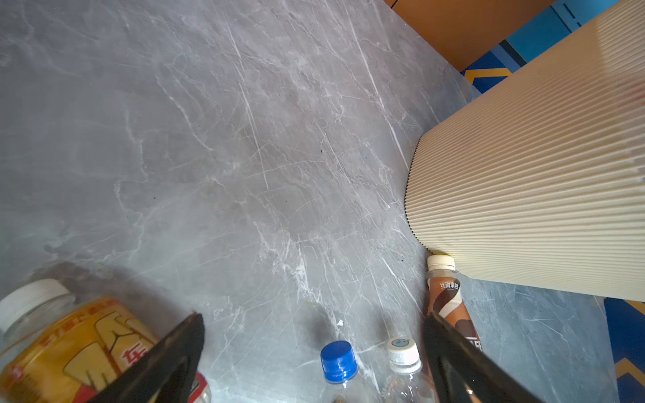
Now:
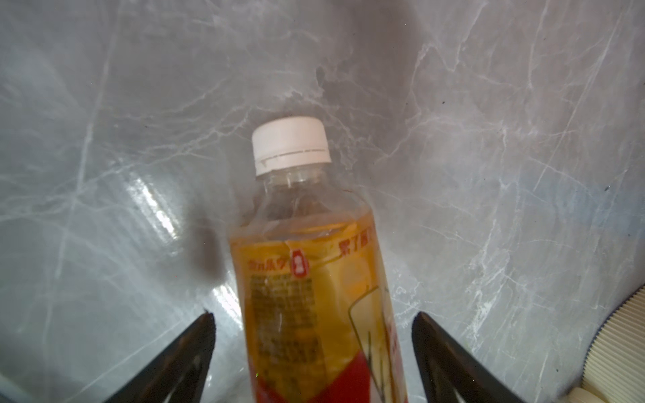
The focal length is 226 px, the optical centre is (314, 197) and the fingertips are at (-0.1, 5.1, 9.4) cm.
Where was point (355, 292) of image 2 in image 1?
[65, 358]
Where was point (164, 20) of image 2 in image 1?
out of view
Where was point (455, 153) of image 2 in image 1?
[188, 213]
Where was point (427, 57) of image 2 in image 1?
[123, 187]
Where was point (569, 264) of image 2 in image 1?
[339, 202]
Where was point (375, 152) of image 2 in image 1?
[123, 255]
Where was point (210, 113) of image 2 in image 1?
out of view
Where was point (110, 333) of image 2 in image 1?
out of view
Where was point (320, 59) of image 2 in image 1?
[42, 241]
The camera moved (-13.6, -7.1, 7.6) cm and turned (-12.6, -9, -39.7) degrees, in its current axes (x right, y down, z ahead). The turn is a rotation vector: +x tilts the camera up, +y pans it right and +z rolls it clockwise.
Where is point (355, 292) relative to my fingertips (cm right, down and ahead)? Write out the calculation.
Match in image 1: (65, 358)
Lens distortion: small
Without the rotation = (65, 358) rotated by (12.6, 9, 39.7) degrees = (118, 136)
Disparity in x = 118 − 355 = -237 px
Pixels from centre = 118 − 314 = -196 px
Depth = (focal length × move right − pixels from centre × move ahead) ÷ disparity = (226 × (-13.6) − (-196) × 7.6) ÷ (-237) = (-3073.6 − (-1489.6)) ÷ (-237) = -1584 ÷ (-237) = 6.7 cm
Right of the camera ≈ 1.2 cm
Down from the camera ≈ 2.6 cm
Offset = (right, down, depth) − fingertips = (1.2, 2.6, 6.7) − (-0.1, 5.1, 9.4) = (1.3, -2.5, -2.7) cm
Would the fingertips close on that exact spot? no
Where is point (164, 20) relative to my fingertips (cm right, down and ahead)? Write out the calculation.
Match in image 1: out of view, so can't triangulate
Depth ≈ 8.6 cm
Right of the camera ≈ -5.7 cm
Down from the camera ≈ -6.3 cm
Offset = (right, down, depth) − fingertips = (-5.7, -6.3, 8.6) − (-0.1, 5.1, 9.4) = (-5.6, -11.4, -0.8) cm
Would the fingertips close on that exact spot? no
